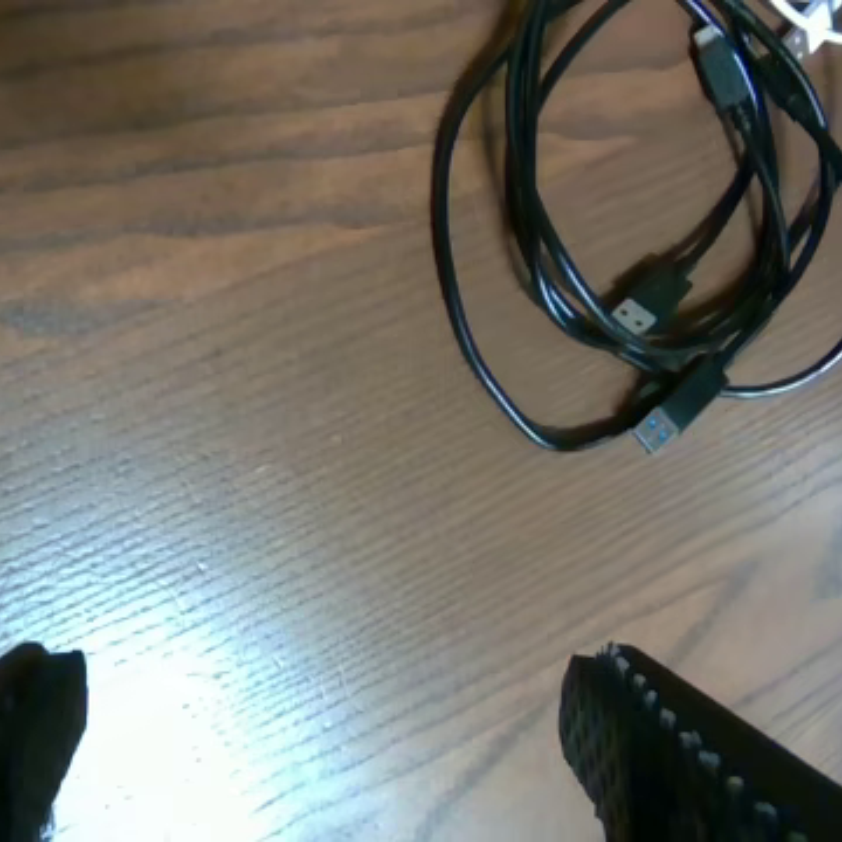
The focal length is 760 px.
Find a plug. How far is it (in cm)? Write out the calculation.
Location: (667, 419)
Opposite edges: (644, 445), (717, 366)
Size in pixels = sqrt((717 - 644)**2 + (445 - 366)**2) = 108 px
Physical size ~ 3.9 cm
Distance = focal length * physical size / size in pixels = 760 * 3.9 / 108 = 27.4 cm
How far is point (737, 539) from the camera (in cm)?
31.1
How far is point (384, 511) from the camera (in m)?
0.24
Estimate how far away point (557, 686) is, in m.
0.28
